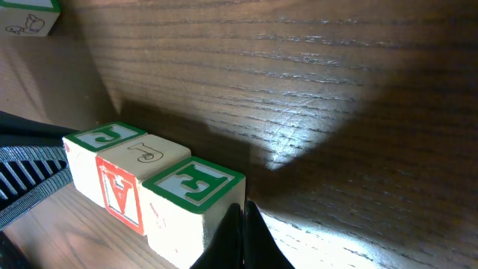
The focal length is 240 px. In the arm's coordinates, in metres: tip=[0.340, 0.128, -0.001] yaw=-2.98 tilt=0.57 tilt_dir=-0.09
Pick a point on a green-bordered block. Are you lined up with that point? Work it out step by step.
Green-bordered block: pixel (85, 143)
Going straight down, the gripper lands at: (250, 207)
Gap right in the picture ≈ -0.074 m
Gap up in the picture ≈ 0.023 m
Picture right, in the arm's axes = (cos(yaw), sin(yaw)) = (cos(-2.98), sin(-2.98)) = (-0.987, -0.161)
Picture up, in the arm's axes = (-sin(yaw), cos(yaw)) = (0.161, -0.987)
Move = gap right · picture right + gap up · picture up = -0.074 · (-0.987, -0.161) + 0.023 · (0.161, -0.987) = (0.077, -0.011) m
Target = tip + move = (0.340, 0.128) + (0.077, -0.011) = (0.417, 0.117) m
Length of the move = √(0.077² + (-0.011)²) = 0.078 m
Lined up (within 0.02 m)? 0.078 ≥ 0.02, so no
